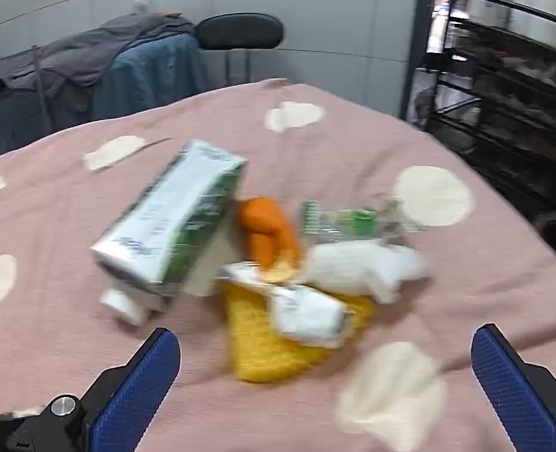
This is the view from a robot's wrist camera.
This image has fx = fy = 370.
What's the depth to point (438, 80)? Use cm. Round it. Number only. 68
What's the depth to point (166, 339)? Use cm. Round it. Number only. 11
What's the depth to point (248, 314)? Use cm. Round it. Number only. 23
What's the depth to point (417, 62)? Use cm. Round it. Number only. 115
What's the depth to point (32, 150)? Use cm. Round it. Number only. 40
What's the depth to point (360, 152)? Use cm. Round it. Number only. 32
how far between point (360, 152) and point (417, 62)
Use cm. Round it. Number only. 107
